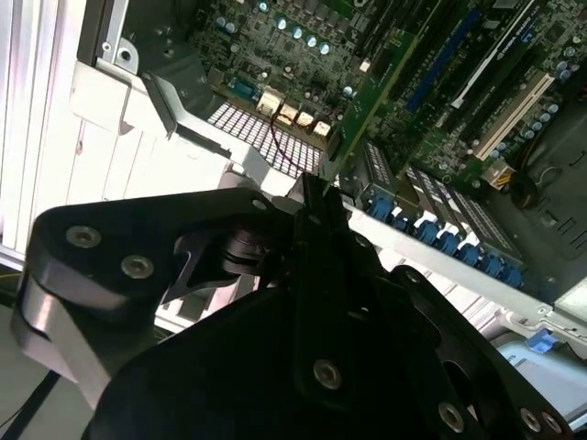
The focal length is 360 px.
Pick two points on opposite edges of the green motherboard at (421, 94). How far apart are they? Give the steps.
Physical size ≈ 30.5 cm
Edge pixels: (220, 94), (571, 94)
Size in the image = 571 − 220 = 351 px
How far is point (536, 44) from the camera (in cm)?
30.1
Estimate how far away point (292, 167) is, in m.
0.242
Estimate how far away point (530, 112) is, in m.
0.329
